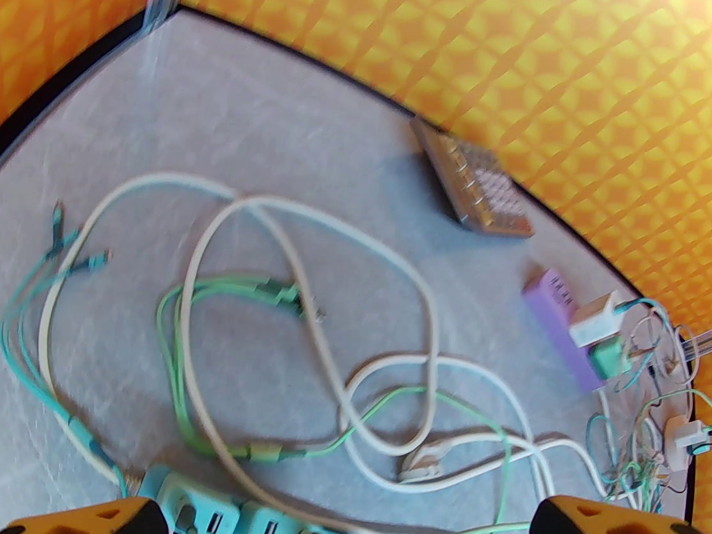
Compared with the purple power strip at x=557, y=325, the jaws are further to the left in the image.
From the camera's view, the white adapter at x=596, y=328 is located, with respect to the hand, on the right.
